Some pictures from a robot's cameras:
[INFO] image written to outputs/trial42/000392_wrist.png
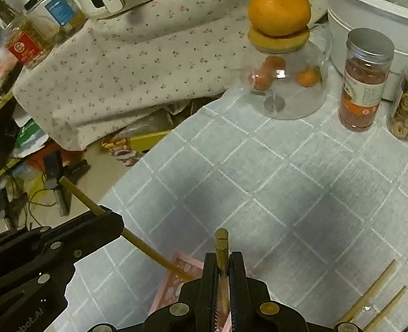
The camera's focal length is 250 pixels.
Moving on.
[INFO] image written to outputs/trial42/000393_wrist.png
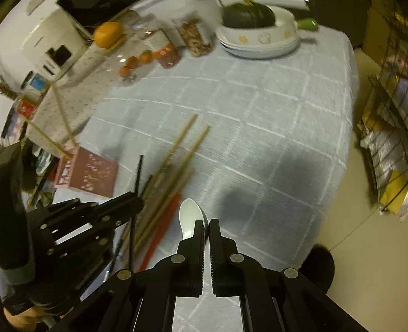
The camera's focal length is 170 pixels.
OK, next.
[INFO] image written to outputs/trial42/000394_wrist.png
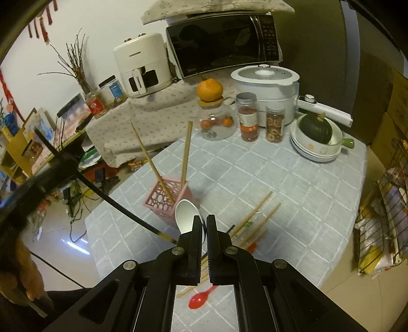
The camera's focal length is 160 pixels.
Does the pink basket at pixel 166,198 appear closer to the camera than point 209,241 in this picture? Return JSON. {"value": false}
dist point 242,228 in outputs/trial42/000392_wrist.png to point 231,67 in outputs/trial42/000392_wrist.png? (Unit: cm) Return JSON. {"value_cm": 40.0}
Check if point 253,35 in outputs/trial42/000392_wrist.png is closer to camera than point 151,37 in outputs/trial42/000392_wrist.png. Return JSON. {"value": true}
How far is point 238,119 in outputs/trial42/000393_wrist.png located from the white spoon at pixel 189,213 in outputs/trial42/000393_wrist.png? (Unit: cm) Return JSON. {"value_cm": 16.3}
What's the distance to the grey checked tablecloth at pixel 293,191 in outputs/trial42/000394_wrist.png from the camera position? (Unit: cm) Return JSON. {"value_cm": 33.9}
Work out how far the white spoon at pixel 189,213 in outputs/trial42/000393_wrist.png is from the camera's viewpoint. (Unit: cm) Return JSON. {"value_cm": 15.1}
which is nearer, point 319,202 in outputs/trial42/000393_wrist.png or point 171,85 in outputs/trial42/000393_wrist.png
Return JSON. {"value": "point 319,202 in outputs/trial42/000393_wrist.png"}
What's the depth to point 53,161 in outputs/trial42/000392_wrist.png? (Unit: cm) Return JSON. {"value_cm": 75.9}
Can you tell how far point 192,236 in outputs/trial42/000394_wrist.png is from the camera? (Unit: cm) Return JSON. {"value_cm": 9.3}
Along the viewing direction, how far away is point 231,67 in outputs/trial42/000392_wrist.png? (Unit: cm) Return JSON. {"value_cm": 56.2}
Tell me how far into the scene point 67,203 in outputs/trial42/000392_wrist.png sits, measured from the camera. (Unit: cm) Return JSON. {"value_cm": 79.9}
